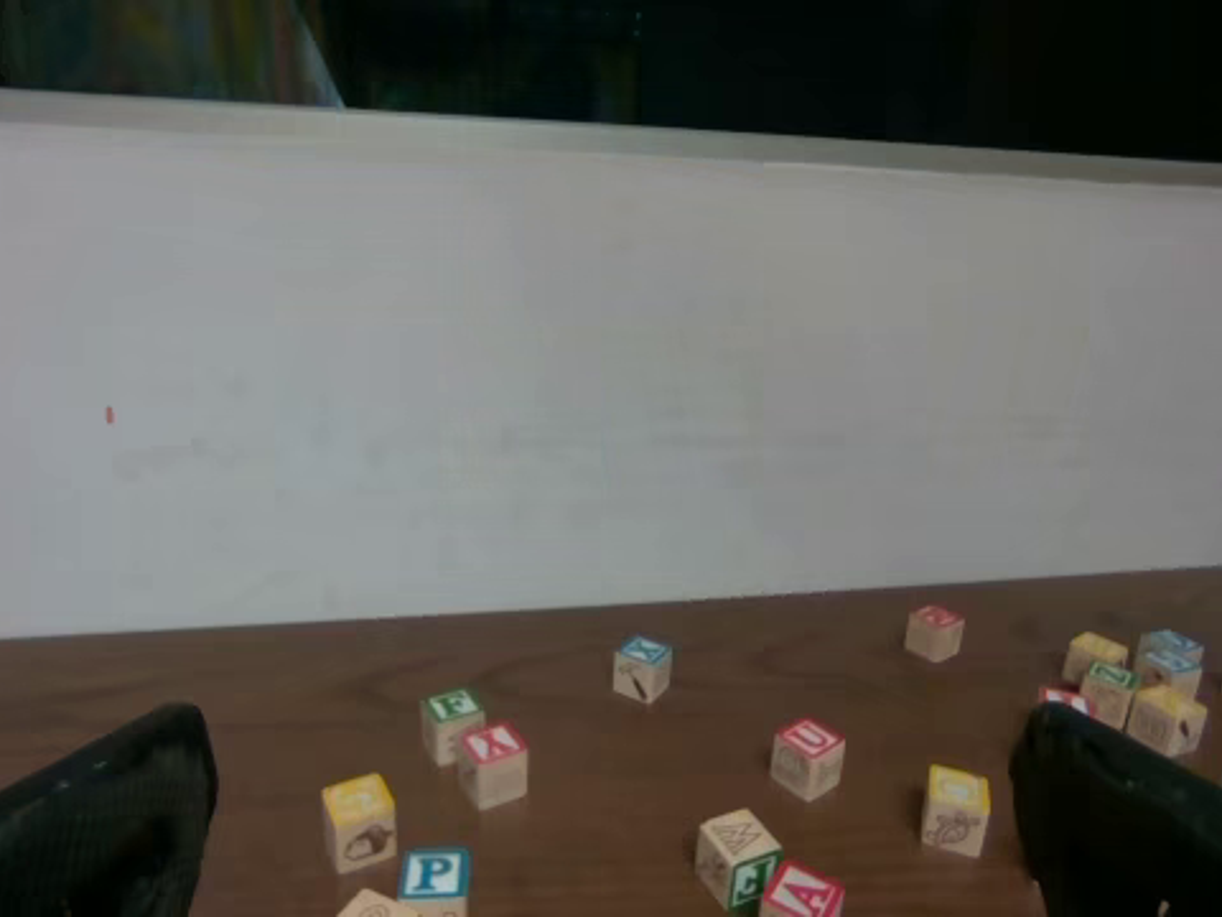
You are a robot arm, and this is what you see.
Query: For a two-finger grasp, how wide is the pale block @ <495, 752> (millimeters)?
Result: Approximately 38 millimeters.
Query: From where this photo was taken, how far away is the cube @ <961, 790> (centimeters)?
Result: That's 44.1 centimeters.
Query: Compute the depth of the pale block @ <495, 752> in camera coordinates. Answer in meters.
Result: 0.456 meters or so.
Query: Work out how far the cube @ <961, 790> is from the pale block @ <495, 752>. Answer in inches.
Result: About 9.9 inches, straight-line.
